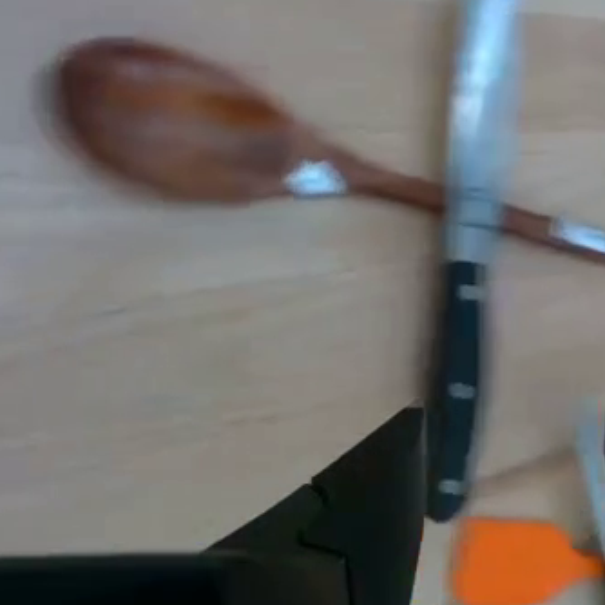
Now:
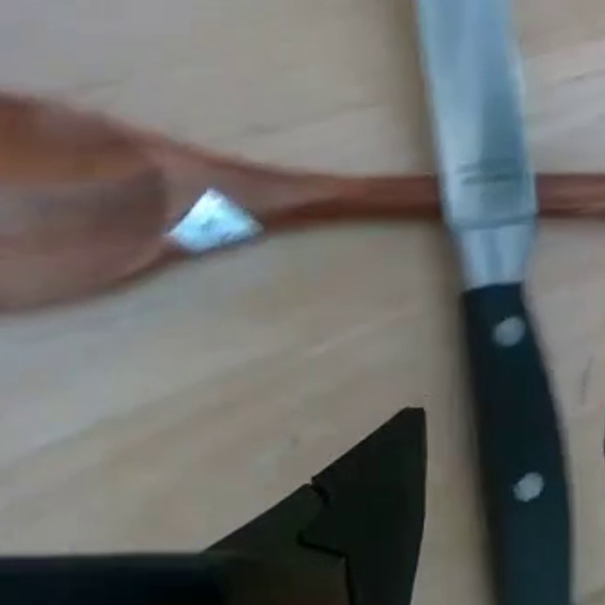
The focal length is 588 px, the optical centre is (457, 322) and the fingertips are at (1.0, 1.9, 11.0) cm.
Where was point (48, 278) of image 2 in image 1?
[202, 185]
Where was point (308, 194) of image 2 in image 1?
[374, 178]
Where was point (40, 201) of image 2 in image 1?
[213, 136]
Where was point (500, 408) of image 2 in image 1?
[456, 337]
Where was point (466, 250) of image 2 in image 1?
[453, 237]
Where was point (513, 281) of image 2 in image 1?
[478, 263]
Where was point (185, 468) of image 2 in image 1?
[248, 333]
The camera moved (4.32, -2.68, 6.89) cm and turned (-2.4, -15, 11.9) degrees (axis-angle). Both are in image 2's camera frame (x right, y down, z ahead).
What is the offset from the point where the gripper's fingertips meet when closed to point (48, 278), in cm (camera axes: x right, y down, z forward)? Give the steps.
Same point in image 1: (202, 185)
Lens distortion: small
With the camera's turn undone = (202, 185) rotated by (2.4, 15, -11.9) degrees = (344, 207)
Shift in x = 344 − 48 = 296 px
Pixels from centre = 344 − 457 = -113 px
Depth = (focal length × move right − pixels from centre × move ahead) ÷ shift = (588 × 4.32 − (-113) × 6.89) ÷ 296 = (2540.16 − (-778.57)) ÷ 296 = 3318.73 ÷ 296 = 11.2 cm
Right of the camera = (x − centre x) × depth ÷ focal length = (48 − 457) × 11.2 ÷ 588 = -7.8 cm
Down from the camera = (y − centre y) × depth ÷ focal length = (278 − 322) × 11.2 ÷ 588 = -0.8 cm
From the fingertips = (right, down, depth) − fingertips = (-7.8, -0.8, 11.2) − (1.0, 1.9, 11.0) = (-8.8, -2.7, 0.2) cm
Between the fingers? no
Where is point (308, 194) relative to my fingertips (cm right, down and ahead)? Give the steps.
Same point in image 1: (374, 178)
Lens distortion: small
With the camera's turn undone = (374, 178) rotated by (2.4, 15, -11.9) degrees = (497, 157)
Shift in x = 497 − 308 = 189 px
Pixels from centre = 497 − 457 = 40 px
Depth = (focal length × move right − pixels from centre × move ahead) ÷ shift = (588 × 4.32 − 40 × 6.89) ÷ 189 = (2540.16 − 275.6) ÷ 189 = 2264.56 ÷ 189 = 12.0 cm
Right of the camera = (x − centre x) × depth ÷ focal length = (308 − 457) × 12.0 ÷ 588 = -3.0 cm
Down from the camera = (y − centre y) × depth ÷ focal length = (194 − 322) × 12.0 ÷ 588 = -2.6 cm
From the fingertips = (right, down, depth) − fingertips = (-3.0, -2.6, 12.0) − (1.0, 1.9, 11.0) = (-4.0, -4.5, 1.0) cm
Between the fingers? no
